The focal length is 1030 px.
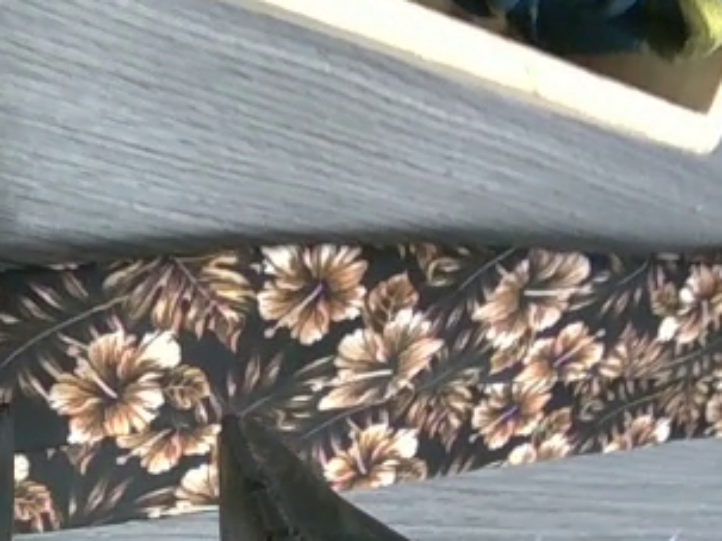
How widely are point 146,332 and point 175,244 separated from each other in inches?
0.71

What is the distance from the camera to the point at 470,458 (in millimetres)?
264

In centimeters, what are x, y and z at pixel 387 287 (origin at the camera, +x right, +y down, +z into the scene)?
(0.4, 0.3, 21.4)

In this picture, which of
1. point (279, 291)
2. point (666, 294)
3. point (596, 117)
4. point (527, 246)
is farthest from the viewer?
point (666, 294)

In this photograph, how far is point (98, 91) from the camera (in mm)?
166

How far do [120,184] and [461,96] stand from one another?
0.252ft

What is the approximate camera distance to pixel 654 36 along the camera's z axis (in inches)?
6.34

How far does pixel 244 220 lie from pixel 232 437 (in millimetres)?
75

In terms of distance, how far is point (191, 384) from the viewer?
0.626 feet

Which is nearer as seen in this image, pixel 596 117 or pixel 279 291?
pixel 596 117

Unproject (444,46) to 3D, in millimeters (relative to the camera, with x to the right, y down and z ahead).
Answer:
(10, -29, 141)

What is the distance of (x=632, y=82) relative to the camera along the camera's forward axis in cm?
18.8

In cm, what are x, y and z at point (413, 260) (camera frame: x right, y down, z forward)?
(0.9, -0.2, 21.7)

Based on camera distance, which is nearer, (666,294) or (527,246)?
(527,246)

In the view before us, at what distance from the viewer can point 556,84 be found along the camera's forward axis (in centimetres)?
15.8

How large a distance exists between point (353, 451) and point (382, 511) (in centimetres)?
3.2

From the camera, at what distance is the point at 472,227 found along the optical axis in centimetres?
23.7

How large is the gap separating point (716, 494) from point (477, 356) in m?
0.16

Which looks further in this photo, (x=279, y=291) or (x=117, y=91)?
(x=279, y=291)

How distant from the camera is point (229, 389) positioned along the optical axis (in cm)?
19.8

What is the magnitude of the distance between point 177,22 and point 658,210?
0.493 feet

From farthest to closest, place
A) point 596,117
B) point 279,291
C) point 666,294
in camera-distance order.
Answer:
point 666,294, point 279,291, point 596,117

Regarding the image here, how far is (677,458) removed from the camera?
33.8 cm
